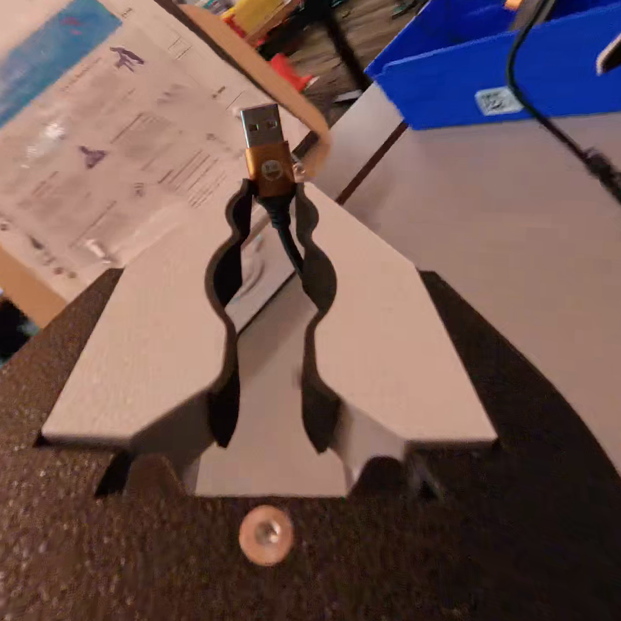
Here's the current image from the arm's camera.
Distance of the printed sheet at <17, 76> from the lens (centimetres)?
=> I'd say 36.1 centimetres.
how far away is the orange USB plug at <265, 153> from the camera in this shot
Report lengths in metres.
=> The depth is 0.134 metres.
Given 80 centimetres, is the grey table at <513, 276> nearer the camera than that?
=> yes
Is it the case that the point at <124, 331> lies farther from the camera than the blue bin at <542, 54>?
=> no
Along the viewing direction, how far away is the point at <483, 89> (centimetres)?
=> I'd estimate 44.0 centimetres.
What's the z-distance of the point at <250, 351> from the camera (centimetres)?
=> The camera is 46.1 centimetres from the point at <250, 351>.
